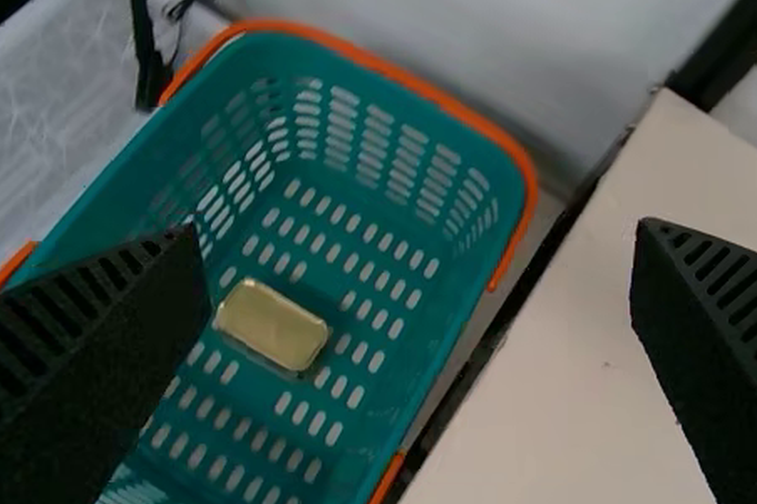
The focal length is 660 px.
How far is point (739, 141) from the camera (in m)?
0.509
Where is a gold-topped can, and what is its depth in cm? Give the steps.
Pixel: (272, 327)
Edge pixels: (227, 298), (318, 354)
Span in pixels = √((318 - 227)² + (354 - 298)²) = 107 px
Real span ≈ 9.4 cm
Distance = focal length × real span / span in pixels = 660 × 9.4 / 107 = 58.0 cm
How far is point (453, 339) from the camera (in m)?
0.429
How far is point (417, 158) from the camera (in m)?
0.575
